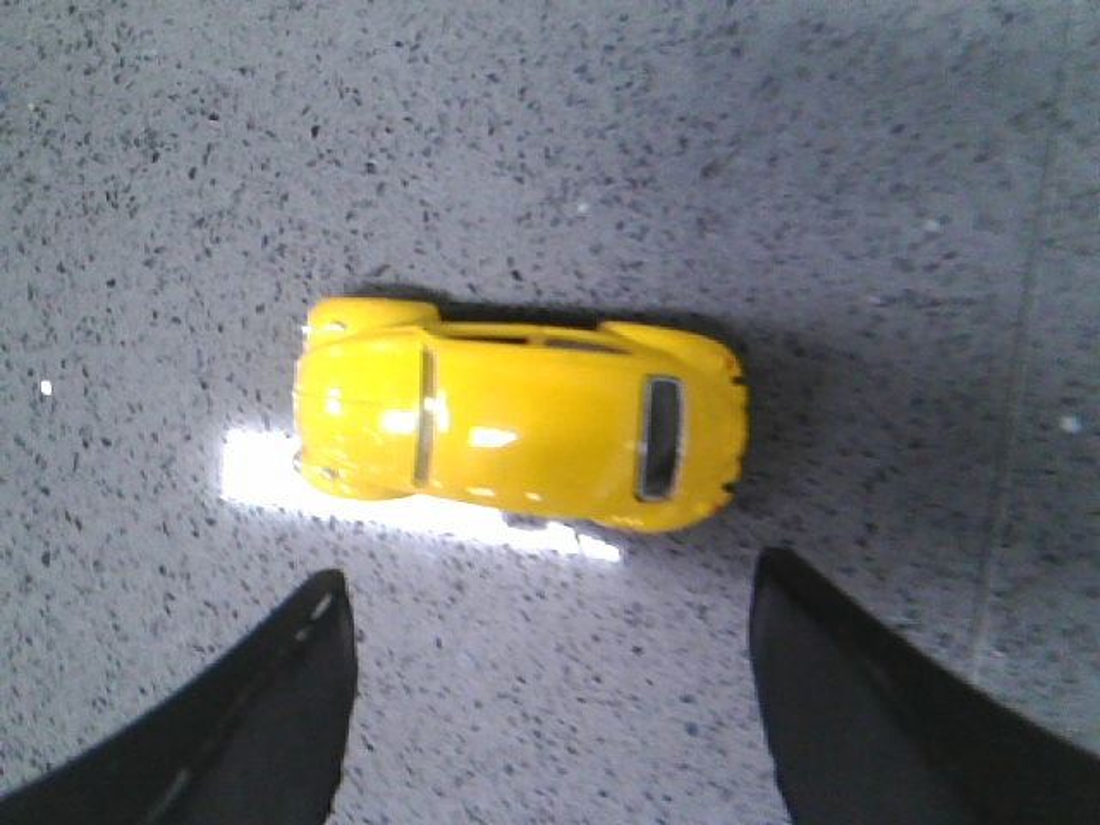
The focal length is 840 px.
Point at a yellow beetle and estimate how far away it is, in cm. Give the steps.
Pixel: (612, 425)
Endpoints: (294, 387), (747, 439)
Size in the image = √((747 − 294)² + (439 − 387)²) = 456 px
Real size ≈ 10.2 cm
Distance = focal length × real size ÷ size in the image = 840 × 10.2 ÷ 456 = 18.8 cm
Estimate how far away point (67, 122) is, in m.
0.215
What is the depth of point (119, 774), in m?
0.069
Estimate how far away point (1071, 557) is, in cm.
20.0
